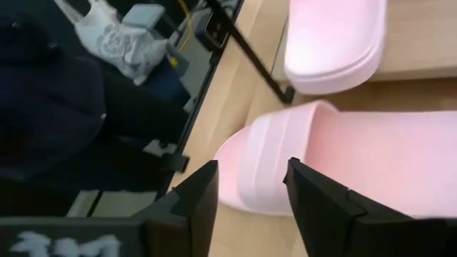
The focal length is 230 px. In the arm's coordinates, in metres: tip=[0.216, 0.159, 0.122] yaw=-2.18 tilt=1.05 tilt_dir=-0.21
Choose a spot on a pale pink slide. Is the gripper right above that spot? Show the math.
Pale pink slide: at (337, 27)
Going straight down, the gripper lands at: (327, 219)
Error right in the image: about 0.058 m
Error up in the image: about 0.132 m
Image right, in the arm's axes = (cos(yaw), sin(yaw)) = (cos(-2.18), sin(-2.18)) = (-0.572, -0.820)
Image up, in the arm's axes = (-sin(yaw), cos(yaw)) = (0.820, -0.572)
Move = error right * image right + error up * image up = 0.058 * (-0.572, -0.820) + 0.132 * (0.820, -0.572) = (0.075, -0.123) m
Target = tip + move = (0.216, 0.159) + (0.075, -0.123) = (0.291, 0.036) m
Length of the move = sqrt(0.075^2 + (-0.123)^2) = 0.144 m
Lined up (within 0.02 m)? 0.144 >= 0.02, so no
